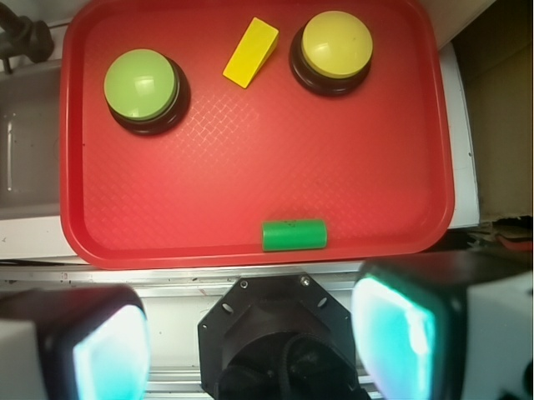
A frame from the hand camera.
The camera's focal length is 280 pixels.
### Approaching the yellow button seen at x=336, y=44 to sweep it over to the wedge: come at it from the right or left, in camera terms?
right

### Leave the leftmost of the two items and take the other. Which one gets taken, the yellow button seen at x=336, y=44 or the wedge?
the yellow button

